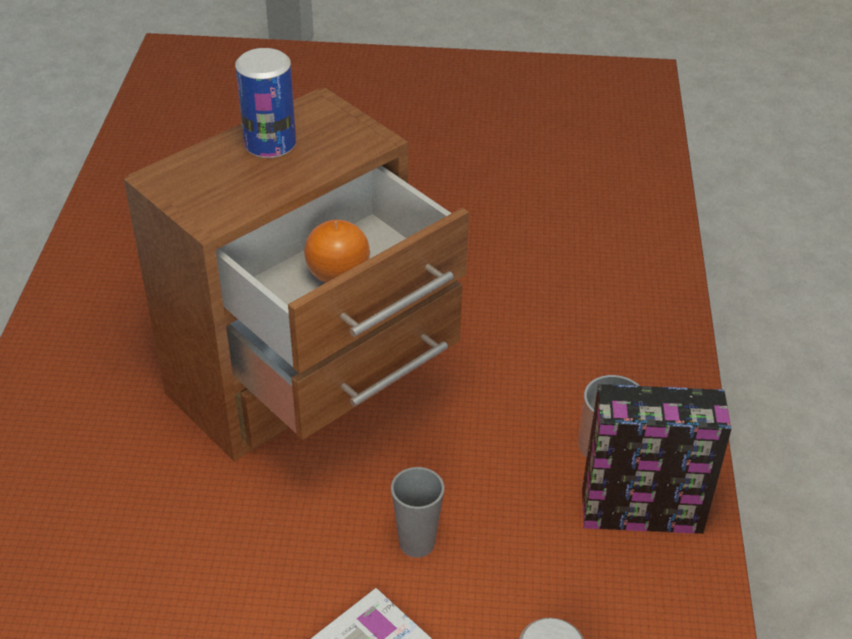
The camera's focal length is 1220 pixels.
Tell me the distance between the camera and the box located at x=654, y=458. (in m) A rough figure will do. Digits only. -> 1.5
what depth is the can located at x=266, y=102 at
(in m) A rough figure will do. Digits only. -> 1.5
how far away is the spot at pixel x=610, y=495 from the camera in this shot
(in m) A rough figure will do. Digits only. -> 1.5
Depth reading at the cup located at x=417, y=520? (in m) A rough figure will do. Digits only. -> 1.5
I want to know how far the spot at pixel x=249, y=388 is from the camera. (in m) A rough figure will do. Digits only. -> 1.6
